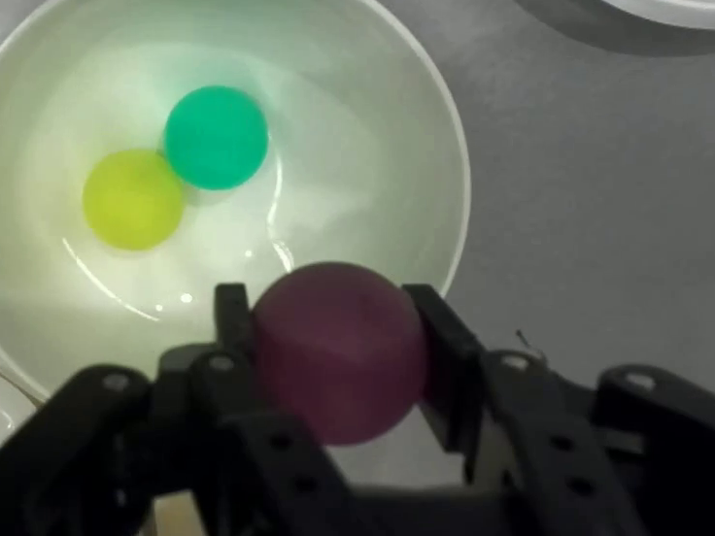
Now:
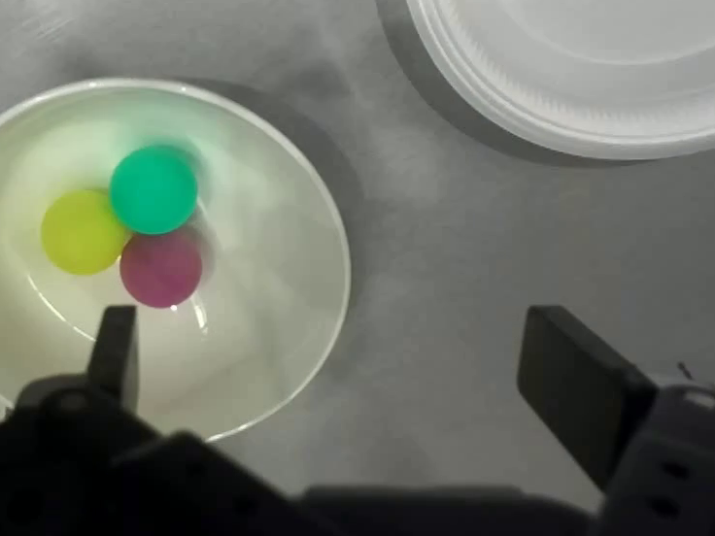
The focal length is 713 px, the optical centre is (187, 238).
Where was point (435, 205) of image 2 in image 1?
[525, 120]
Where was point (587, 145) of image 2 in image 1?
[708, 14]
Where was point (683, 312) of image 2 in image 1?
out of view
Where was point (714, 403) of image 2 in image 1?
on the gripper
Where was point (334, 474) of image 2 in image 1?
[428, 464]
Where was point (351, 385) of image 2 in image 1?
hidden
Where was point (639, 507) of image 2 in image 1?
on the gripper
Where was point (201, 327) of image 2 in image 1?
hidden
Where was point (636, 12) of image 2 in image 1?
out of view
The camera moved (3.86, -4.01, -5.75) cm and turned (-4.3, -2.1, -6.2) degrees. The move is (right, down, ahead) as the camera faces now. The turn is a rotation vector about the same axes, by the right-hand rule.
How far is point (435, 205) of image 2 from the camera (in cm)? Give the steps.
In image 1: (525, 120)
Lens distortion: small
Corrected for the turn = (525, 120) rotated by (4.3, 2.1, 6.2) degrees = (577, 102)
Parallax in x = 577 − 435 = 142 px
Pixels from centre = 577 − 187 = 390 px
Depth = (focal length × move right − pixels from centre × move ahead) ÷ parallax = (713 × 3.86 − 390 × (-5.75)) ÷ 142 = (2752.18 − (-2242.5)) ÷ 142 = 4994.68 ÷ 142 = 35.2 cm
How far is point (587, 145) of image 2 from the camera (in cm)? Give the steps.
In image 1: (708, 14)
Lens distortion: small
Corrected for the turn = (708, 14) rotated by (4.3, 2.1, 6.2) degrees = (788, 9)
Parallax in x = 788 − 587 = 201 px
Pixels from centre = 788 − 187 = 601 px
Depth = (focal length × move right − pixels from centre × move ahead) ÷ parallax = (713 × 3.86 − 601 × (-5.75)) ÷ 201 = (2752.18 − (-3455.75)) ÷ 201 = 6207.93 ÷ 201 = 30.9 cm
